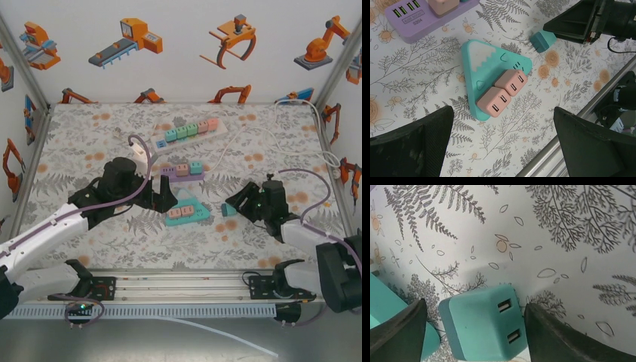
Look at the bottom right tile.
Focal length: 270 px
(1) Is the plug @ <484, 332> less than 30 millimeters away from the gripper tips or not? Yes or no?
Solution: yes
